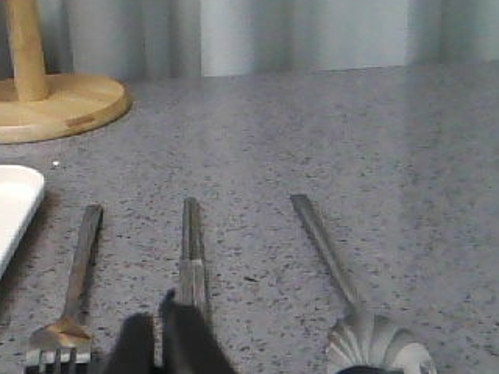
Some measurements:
1. If the image were wrongly displayed as its mirror image, which way would one look from the fork at pixel (58, 348) to find the spoon at pixel (381, 371), left or right?
left
2. Approaching the fork at pixel (58, 348) to sweep it apart from the spoon at pixel (381, 371): come at it from the left or right, in camera terms?
right
3. Working up from the photo's lower edge, would the handle at pixel (94, 214) be met later than the fork at pixel (58, 348)?
yes
4. Dragging both straight at the camera, does the spoon at pixel (381, 371) reach it after the handle at pixel (94, 214)?
no
5. If a level laser beam moves upward across the image from its bottom, which of the handle at pixel (94, 214) or the fork at pixel (58, 348) does it cross first?
the fork
6. Mirror this picture across its horizontal midline: is the handle at pixel (94, 214) now left or right of centre?
left
